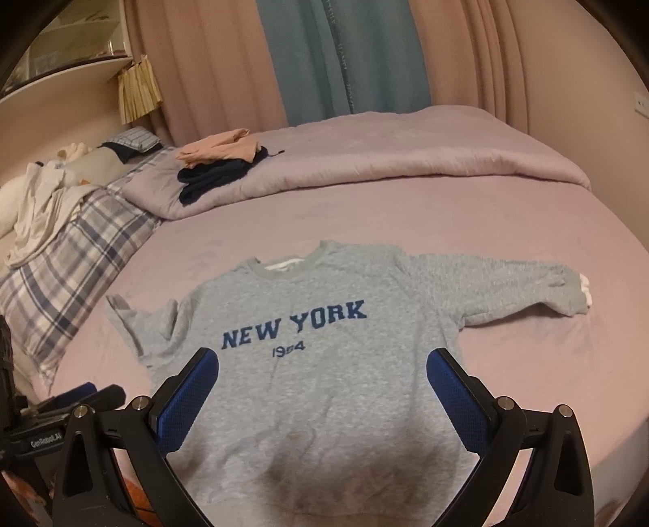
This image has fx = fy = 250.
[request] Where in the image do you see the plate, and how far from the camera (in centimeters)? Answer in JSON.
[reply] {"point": null, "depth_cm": null}
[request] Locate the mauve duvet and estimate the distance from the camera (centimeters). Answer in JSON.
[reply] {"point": [406, 162], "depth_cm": 58.0}
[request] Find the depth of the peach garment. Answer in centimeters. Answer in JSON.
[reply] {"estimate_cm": 66.8}
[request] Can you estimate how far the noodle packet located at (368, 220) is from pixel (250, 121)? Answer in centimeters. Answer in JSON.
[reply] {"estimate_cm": null}
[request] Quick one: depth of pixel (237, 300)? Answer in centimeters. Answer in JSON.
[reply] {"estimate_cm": 40.0}
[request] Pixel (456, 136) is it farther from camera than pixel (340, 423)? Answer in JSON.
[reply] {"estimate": true}
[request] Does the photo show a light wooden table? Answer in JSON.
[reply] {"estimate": false}
